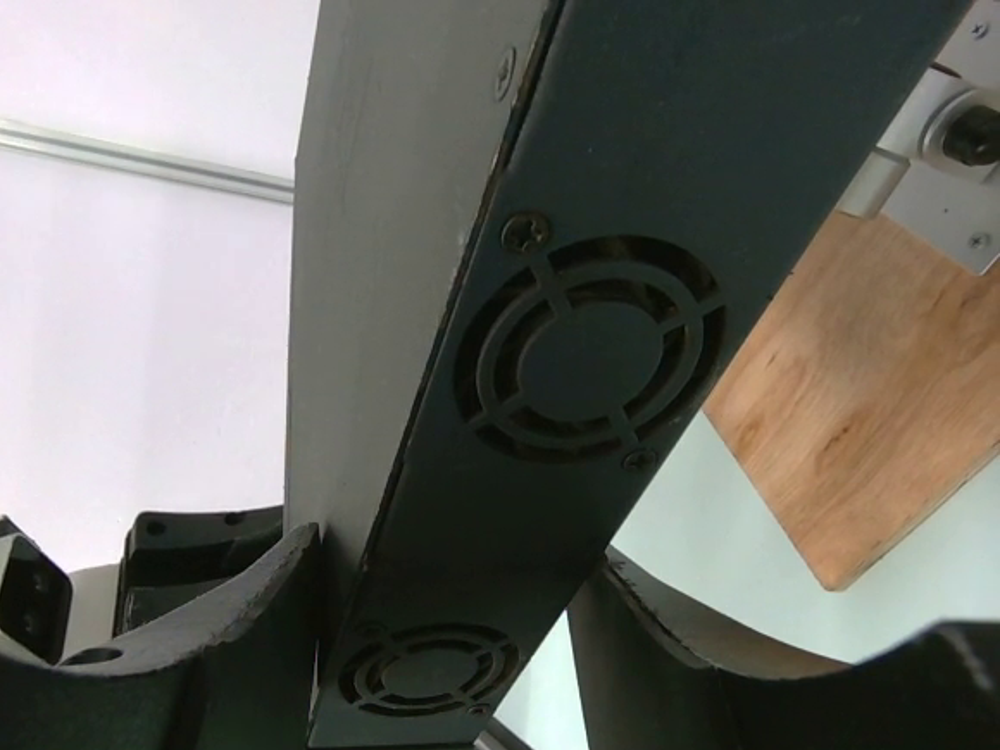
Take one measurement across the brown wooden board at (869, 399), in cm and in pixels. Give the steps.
True size ≈ 16.8 cm
Edges: (784, 528), (957, 268)
Size in pixels = sqrt((957 - 784)^2 + (528 - 268)^2) = 312 px
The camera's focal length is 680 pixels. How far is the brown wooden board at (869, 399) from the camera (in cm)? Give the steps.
Depth = focal length * true size / size in pixels = 680 * 16.8 / 312 = 36.6 cm
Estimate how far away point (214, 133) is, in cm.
91.0
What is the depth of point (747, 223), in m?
0.078
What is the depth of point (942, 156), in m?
0.296
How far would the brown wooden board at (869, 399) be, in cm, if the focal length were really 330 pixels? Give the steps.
Depth = focal length * true size / size in pixels = 330 * 16.8 / 312 = 17.8 cm
